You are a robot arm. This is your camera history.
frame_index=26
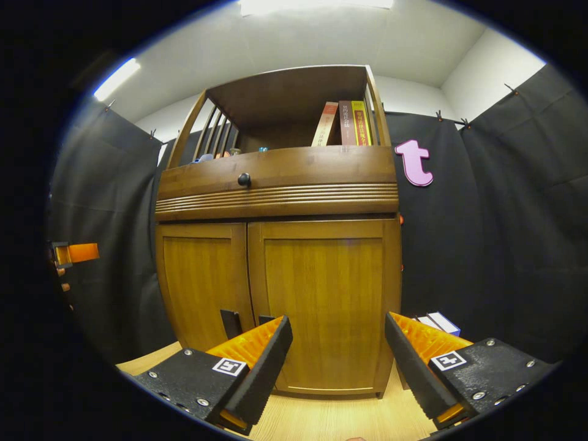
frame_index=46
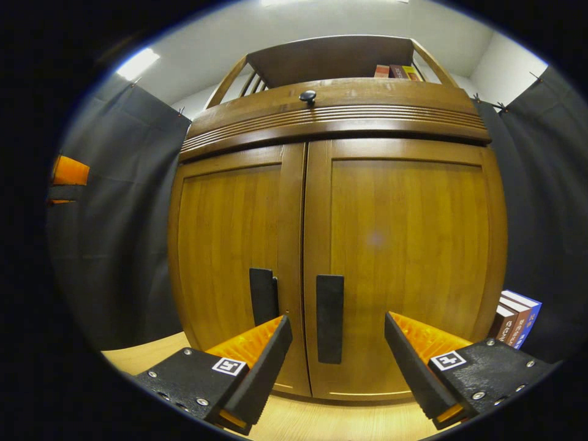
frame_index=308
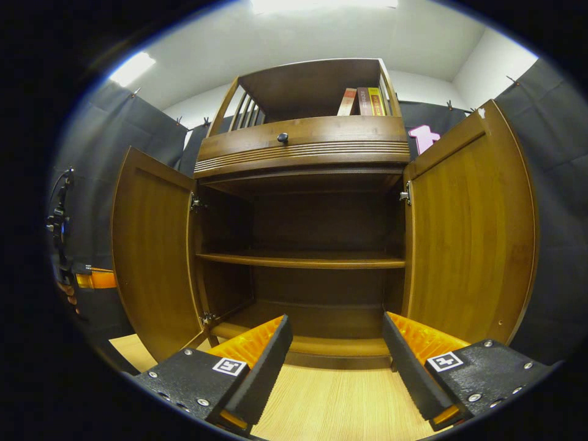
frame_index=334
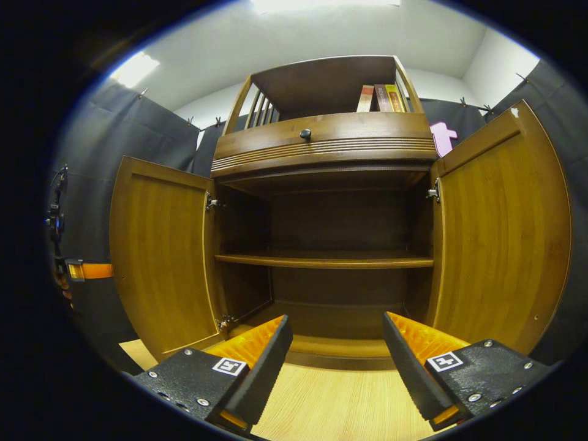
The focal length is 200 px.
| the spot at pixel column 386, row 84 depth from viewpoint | 58.2 centimeters |
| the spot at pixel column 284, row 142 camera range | 44.0 centimeters |
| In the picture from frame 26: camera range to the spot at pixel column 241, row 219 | 38.9 centimeters |
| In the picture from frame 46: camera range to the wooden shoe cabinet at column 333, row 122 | 24.5 centimeters |
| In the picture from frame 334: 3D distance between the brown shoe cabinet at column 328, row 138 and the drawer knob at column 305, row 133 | 5.4 centimeters |
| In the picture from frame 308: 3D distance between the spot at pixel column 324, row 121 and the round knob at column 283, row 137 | 11.2 centimeters |
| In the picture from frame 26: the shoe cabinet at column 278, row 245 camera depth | 36.4 centimeters |
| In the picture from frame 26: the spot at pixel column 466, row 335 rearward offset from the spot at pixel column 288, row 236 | 19.2 centimeters |
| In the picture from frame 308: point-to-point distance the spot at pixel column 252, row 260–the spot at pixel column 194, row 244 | 19.9 centimeters |
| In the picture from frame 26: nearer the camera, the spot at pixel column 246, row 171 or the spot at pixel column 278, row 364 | the spot at pixel column 278, row 364 |
